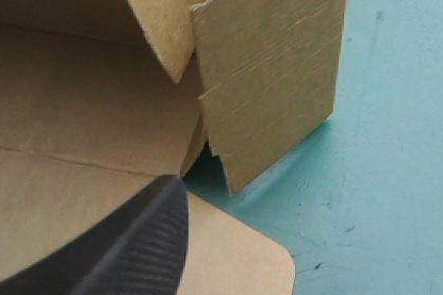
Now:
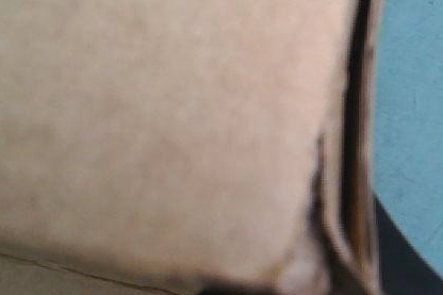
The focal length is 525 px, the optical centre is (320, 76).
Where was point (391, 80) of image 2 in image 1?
out of view
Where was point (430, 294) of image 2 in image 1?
on the gripper
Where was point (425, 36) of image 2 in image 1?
out of view
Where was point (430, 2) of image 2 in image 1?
out of view
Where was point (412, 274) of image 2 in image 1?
on the gripper
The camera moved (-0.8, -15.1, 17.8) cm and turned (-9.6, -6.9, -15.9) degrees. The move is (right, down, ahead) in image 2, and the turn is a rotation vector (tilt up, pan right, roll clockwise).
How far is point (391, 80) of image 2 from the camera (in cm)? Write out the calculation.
In image 1: out of view, so can't triangulate
Depth by eye ~ 27.0 cm
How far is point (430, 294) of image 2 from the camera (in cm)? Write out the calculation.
In image 1: it moves with the camera, so can't triangulate
Depth by eye ~ 7.5 cm
